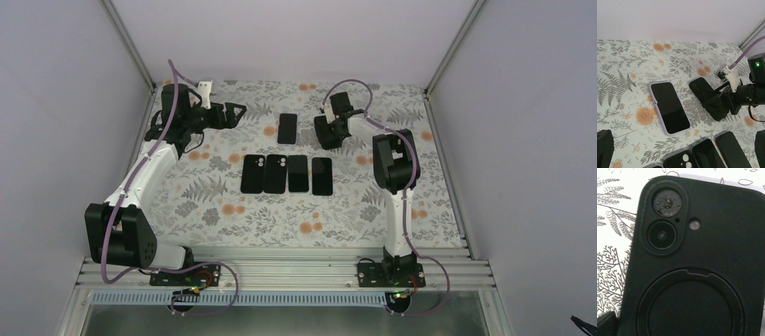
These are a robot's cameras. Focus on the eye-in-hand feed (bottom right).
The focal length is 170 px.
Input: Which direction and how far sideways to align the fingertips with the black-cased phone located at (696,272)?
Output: Right 0.1 centimeters.
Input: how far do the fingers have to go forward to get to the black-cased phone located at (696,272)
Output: 0.5 centimeters.
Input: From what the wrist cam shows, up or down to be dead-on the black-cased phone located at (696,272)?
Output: Up.
